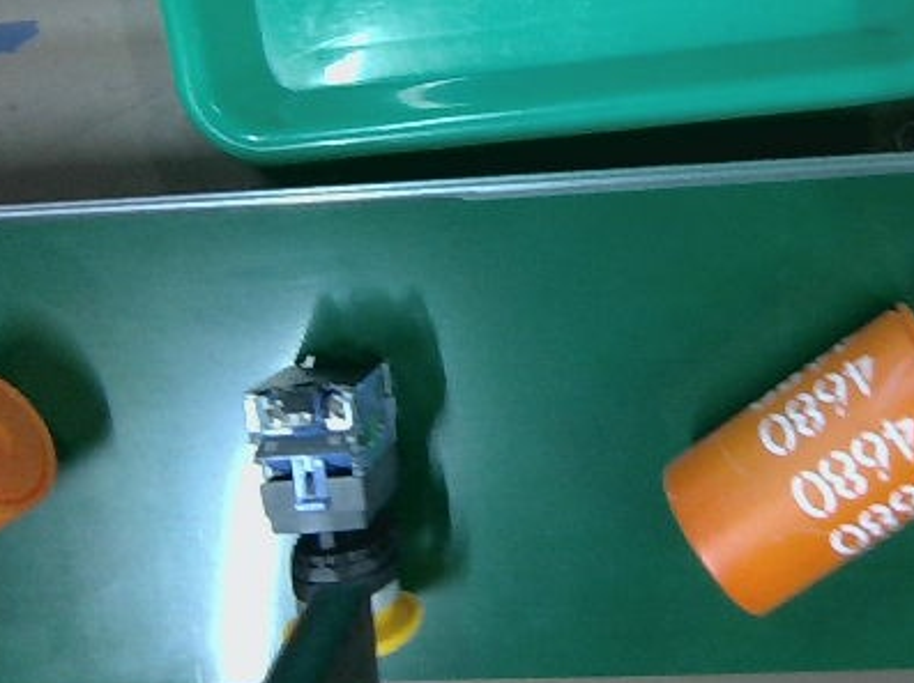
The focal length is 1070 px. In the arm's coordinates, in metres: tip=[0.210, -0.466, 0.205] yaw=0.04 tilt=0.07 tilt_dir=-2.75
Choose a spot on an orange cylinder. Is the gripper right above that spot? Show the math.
Orange cylinder: pixel (852, 447)
Going straight down, the gripper lands at: (690, 354)
Error right in the picture: about 0.039 m
Error up in the picture: about -0.015 m
Picture right, in the arm's axes = (cos(yaw), sin(yaw)) = (cos(0.04), sin(0.04)) = (0.999, 0.040)
Picture up, in the arm's axes = (-sin(yaw), cos(yaw)) = (-0.040, 0.999)
Move = error right * picture right + error up * picture up = 0.039 * (0.999, 0.040) + (-0.015) * (-0.040, 0.999) = (0.040, -0.013) m
Goal = tip + move = (0.210, -0.466) + (0.040, -0.013) = (0.250, -0.479) m
Length of the move = sqrt(0.040^2 + (-0.013)^2) = 0.042 m
Lined up (within 0.02 m)? 0.042 >= 0.02, so no
